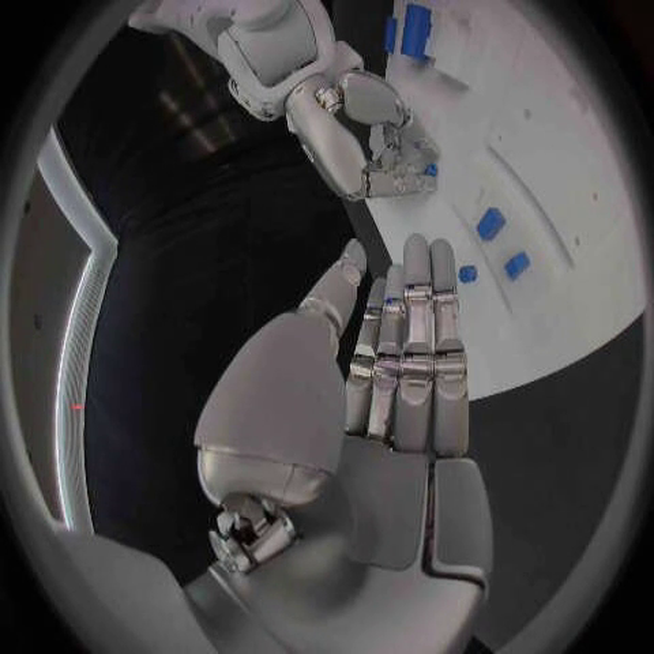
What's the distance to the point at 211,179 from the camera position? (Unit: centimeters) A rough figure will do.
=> 112 centimeters.
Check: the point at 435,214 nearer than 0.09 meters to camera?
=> Nope.
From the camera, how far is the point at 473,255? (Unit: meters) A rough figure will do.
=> 0.14 meters.
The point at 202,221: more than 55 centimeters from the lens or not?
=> Yep.
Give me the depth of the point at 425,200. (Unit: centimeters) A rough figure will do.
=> 18 centimeters.
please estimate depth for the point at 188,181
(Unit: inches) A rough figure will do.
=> 43 inches.
